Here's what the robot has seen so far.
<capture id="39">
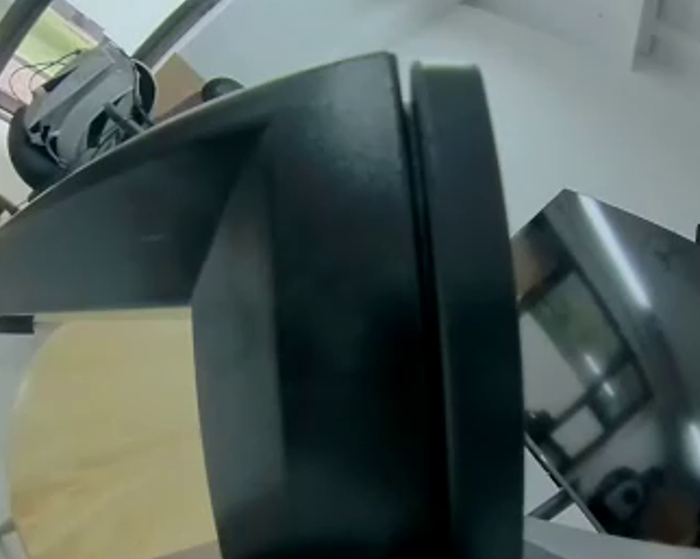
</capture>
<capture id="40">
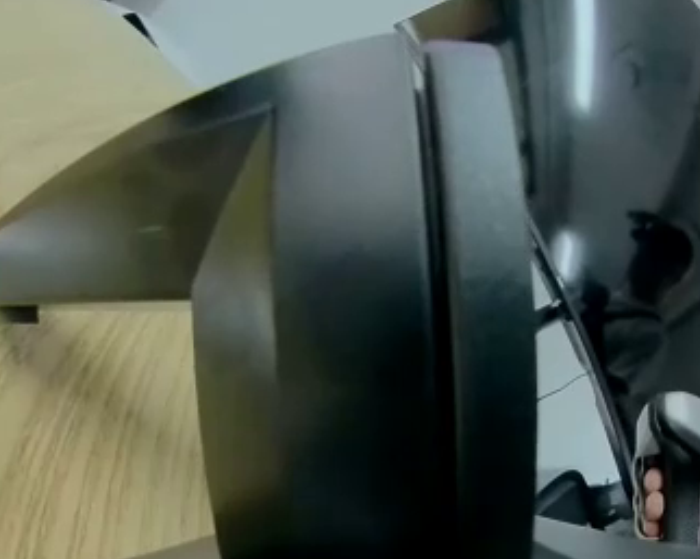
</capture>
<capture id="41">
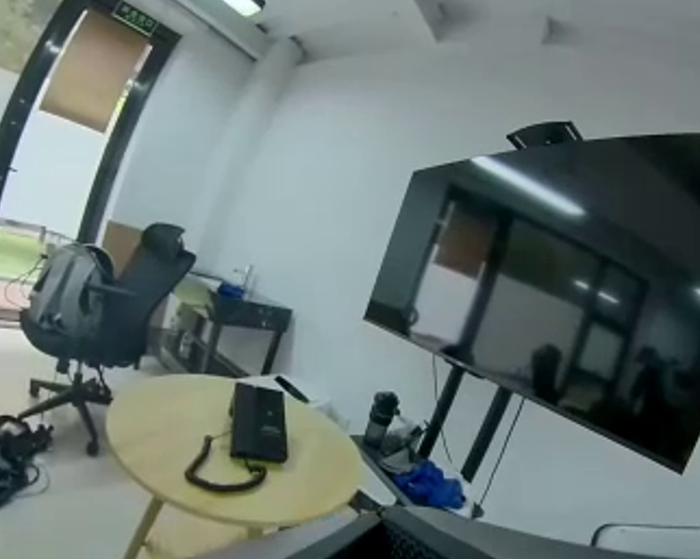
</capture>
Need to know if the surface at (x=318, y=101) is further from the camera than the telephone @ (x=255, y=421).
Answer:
Yes.
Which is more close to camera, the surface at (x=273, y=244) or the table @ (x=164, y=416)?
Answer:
The table @ (x=164, y=416).
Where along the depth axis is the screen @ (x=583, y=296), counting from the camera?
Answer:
About 628 mm.
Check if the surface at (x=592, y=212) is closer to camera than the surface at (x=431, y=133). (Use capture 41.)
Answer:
Yes.
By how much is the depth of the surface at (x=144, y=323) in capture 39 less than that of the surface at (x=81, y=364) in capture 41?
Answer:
899 mm.
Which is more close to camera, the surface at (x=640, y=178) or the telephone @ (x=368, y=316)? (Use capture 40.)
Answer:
The telephone @ (x=368, y=316).
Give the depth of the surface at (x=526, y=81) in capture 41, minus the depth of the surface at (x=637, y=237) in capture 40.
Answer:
895 mm.
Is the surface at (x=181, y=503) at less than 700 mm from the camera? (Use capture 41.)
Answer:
Yes.
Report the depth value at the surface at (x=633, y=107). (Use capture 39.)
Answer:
About 1141 mm.
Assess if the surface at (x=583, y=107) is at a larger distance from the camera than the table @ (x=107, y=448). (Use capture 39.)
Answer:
Yes.
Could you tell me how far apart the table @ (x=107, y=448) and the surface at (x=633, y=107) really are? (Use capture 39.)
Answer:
About 1990 mm.
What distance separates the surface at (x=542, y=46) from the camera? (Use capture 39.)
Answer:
About 1469 mm.
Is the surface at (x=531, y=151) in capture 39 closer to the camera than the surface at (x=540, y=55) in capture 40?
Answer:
No.
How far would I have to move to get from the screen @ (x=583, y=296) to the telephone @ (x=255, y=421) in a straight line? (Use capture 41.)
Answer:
About 751 mm.
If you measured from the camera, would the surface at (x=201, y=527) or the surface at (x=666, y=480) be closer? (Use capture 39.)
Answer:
The surface at (x=201, y=527).
